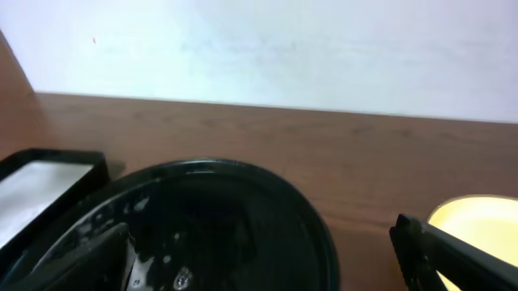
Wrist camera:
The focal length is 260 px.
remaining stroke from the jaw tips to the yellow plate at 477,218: 0.17m
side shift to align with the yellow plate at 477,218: 0.25m right
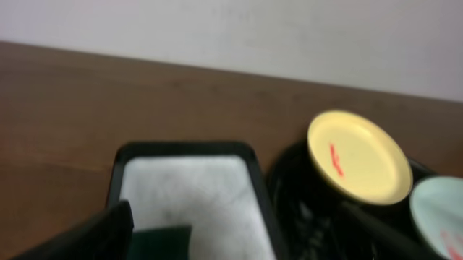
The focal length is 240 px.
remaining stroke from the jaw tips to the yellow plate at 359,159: 0.28m
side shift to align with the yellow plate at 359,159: 0.22m right
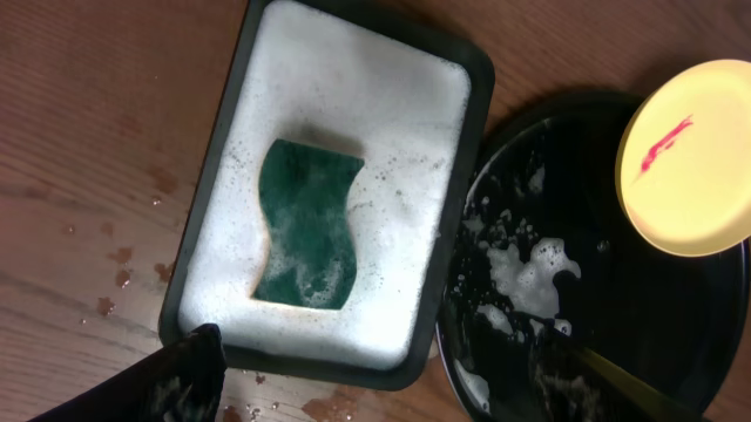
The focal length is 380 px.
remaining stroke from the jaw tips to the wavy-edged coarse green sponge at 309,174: 0.19m
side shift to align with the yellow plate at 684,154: 0.30m right
